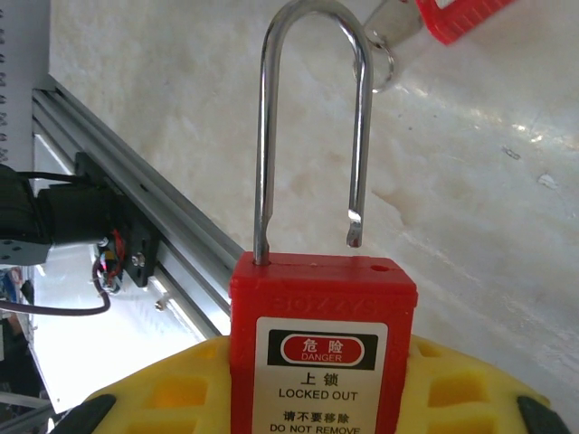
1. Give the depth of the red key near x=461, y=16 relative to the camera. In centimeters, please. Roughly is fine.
approx. 13 centimeters
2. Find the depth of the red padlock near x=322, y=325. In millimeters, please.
approx. 73 millimeters
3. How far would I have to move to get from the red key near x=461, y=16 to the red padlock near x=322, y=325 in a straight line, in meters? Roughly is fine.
approx. 0.12 meters
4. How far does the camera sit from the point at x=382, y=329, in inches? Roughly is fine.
approx. 3 inches
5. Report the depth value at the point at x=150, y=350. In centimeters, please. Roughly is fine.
approx. 38 centimeters
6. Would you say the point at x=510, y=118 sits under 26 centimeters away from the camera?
yes
